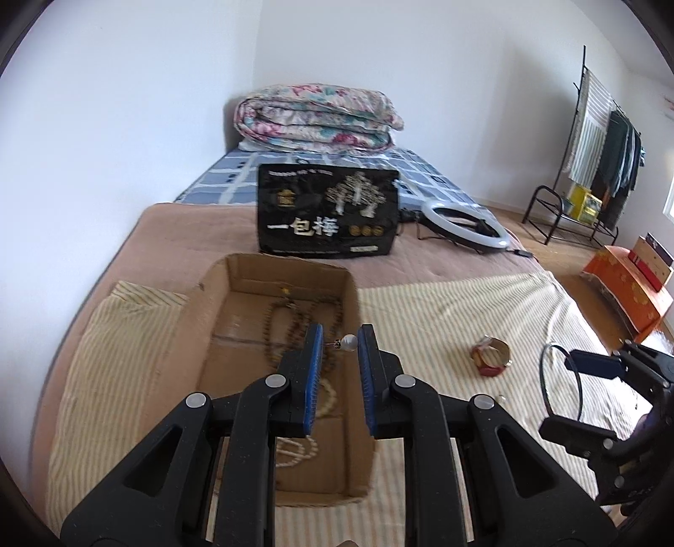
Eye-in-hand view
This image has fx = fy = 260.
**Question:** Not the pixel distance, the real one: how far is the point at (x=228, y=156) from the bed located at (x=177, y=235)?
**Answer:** 677mm

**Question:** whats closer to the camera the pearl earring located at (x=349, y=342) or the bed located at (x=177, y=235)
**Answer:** the pearl earring

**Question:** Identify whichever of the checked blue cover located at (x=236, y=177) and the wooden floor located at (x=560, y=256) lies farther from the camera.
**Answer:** the wooden floor

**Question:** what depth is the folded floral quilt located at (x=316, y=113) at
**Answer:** 976mm

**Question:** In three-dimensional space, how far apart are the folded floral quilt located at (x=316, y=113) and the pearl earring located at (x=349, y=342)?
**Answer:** 1099mm

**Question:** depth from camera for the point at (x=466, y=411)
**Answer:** 63mm

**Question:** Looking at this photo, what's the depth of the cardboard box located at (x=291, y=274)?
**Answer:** 324mm

